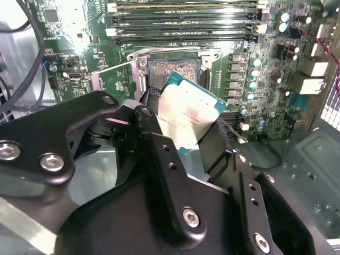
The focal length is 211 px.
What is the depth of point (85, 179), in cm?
24.2
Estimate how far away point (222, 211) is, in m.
0.083
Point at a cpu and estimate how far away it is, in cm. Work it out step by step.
Position in the image: (186, 119)
Edges: (158, 98), (208, 130)
Span in pixels = √((208 - 158)² + (130 - 98)²) = 59 px
True span ≈ 4.3 cm
Depth = focal length × true span / span in pixels = 211 × 4.3 / 59 = 15.4 cm
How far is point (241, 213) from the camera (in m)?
0.079
